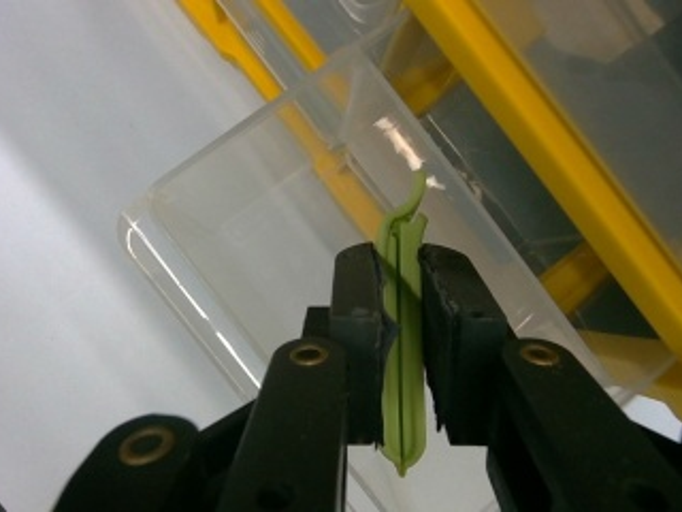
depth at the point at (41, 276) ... 29.7 cm.
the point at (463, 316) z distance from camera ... 7.5 cm.
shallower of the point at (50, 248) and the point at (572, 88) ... The point at (572, 88).
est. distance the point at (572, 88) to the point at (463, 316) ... 7.0 cm.
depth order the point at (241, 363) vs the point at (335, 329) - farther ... The point at (241, 363).
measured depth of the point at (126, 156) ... 30.7 cm.
